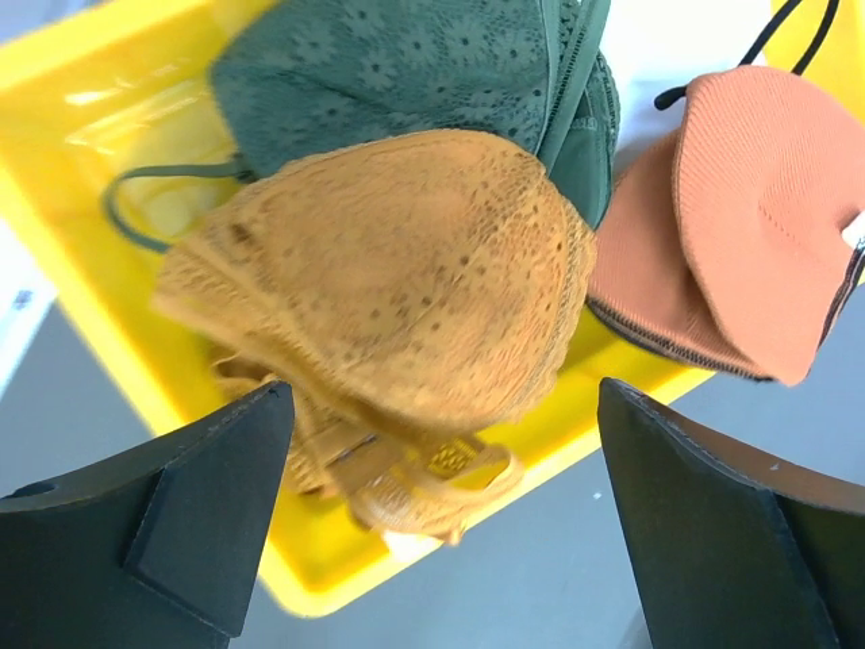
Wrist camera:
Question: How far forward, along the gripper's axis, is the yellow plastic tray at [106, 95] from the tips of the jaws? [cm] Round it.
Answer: 11

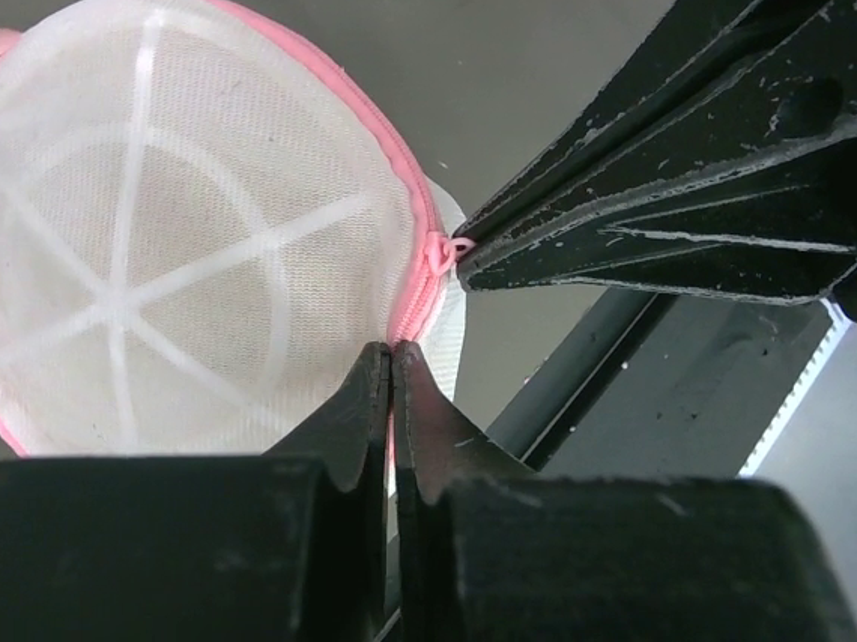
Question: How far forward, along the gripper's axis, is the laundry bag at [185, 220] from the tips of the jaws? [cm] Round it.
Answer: 2

